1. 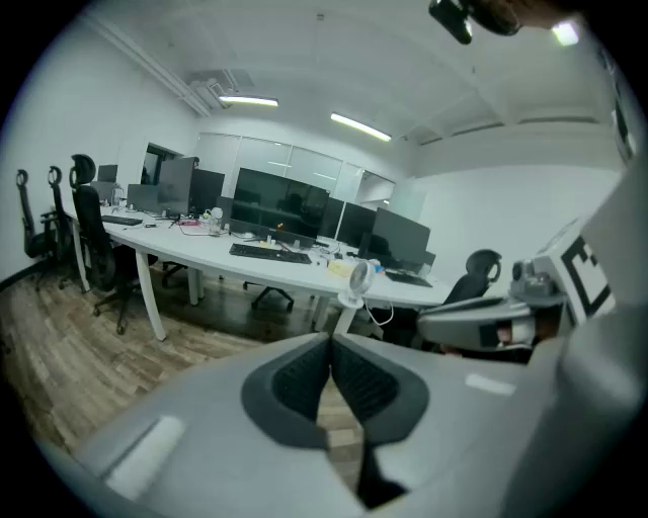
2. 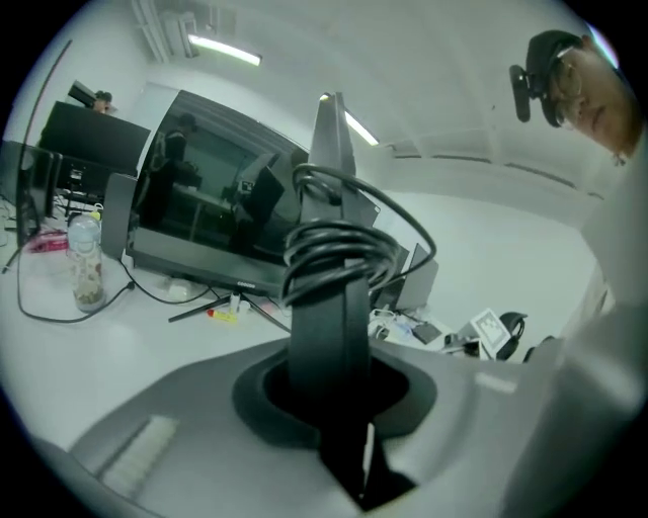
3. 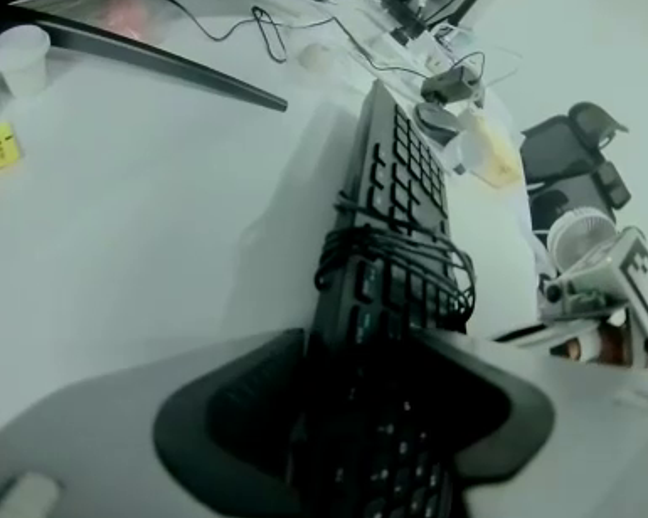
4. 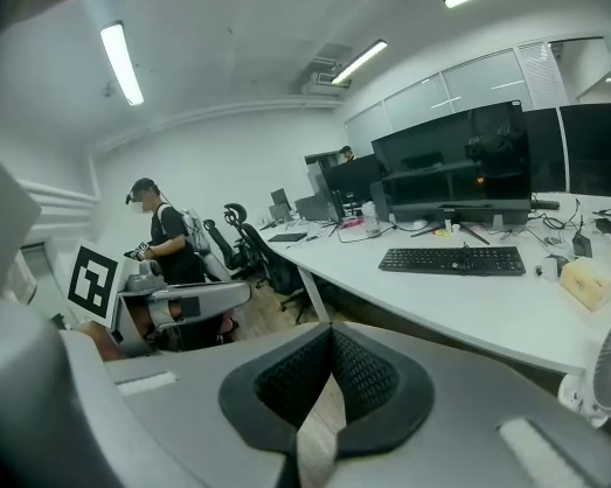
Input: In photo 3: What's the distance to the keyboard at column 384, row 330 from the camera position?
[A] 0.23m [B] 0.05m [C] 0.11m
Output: C
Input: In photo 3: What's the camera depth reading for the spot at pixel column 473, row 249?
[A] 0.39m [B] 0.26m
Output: B
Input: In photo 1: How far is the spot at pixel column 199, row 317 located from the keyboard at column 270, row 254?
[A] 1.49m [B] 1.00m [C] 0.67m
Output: B
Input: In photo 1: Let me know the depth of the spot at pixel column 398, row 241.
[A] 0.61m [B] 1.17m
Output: B
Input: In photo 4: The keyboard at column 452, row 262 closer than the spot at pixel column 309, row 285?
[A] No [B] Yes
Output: B
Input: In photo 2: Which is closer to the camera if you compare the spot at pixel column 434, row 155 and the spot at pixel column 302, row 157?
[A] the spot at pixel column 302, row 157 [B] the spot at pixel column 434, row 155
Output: A
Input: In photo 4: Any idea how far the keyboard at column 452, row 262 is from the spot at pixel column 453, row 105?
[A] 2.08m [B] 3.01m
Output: B
